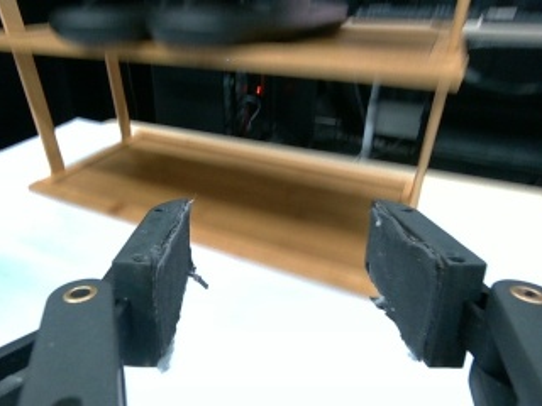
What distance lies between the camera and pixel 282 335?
0.29 metres

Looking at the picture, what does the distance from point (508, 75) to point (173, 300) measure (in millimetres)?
1219

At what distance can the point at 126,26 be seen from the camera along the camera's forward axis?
26.3 cm

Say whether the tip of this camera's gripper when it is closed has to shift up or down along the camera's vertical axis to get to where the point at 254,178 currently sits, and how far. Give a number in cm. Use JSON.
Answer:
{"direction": "up", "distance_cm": 3.9}

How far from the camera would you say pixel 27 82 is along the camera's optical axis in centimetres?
41.8

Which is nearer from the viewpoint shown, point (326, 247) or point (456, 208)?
point (326, 247)

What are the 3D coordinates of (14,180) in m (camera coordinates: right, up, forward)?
(-0.361, 0.032, 0.493)

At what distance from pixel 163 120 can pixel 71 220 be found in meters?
1.45

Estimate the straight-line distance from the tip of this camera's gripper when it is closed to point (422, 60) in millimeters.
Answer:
196

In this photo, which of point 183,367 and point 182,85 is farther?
point 182,85

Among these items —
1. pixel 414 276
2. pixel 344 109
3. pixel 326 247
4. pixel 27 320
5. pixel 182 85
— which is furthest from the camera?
pixel 344 109

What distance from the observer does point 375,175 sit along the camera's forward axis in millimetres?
505

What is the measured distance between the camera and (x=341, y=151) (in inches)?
81.48

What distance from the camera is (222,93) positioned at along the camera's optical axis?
5.541ft

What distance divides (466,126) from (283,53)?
4.024ft

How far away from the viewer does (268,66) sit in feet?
0.84

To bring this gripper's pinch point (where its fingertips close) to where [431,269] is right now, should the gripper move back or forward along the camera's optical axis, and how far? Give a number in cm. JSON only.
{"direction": "back", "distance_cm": 4.0}

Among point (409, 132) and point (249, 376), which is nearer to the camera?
point (249, 376)

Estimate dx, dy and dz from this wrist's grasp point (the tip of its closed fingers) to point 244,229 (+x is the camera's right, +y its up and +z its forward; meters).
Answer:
(-0.030, -0.022, 0.284)

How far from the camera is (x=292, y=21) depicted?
296 mm

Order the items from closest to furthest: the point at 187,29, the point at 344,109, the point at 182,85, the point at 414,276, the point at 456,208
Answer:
the point at 414,276 → the point at 187,29 → the point at 456,208 → the point at 182,85 → the point at 344,109

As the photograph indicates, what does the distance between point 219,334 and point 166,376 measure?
0.162 feet

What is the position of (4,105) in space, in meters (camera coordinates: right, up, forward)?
(-0.842, 0.308, 1.100)

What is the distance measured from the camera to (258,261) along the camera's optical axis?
1.153 ft

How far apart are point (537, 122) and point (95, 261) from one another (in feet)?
4.72

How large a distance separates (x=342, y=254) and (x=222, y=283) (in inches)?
4.70

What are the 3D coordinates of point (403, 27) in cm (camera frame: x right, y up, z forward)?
(14.4, 19.1, 40.8)
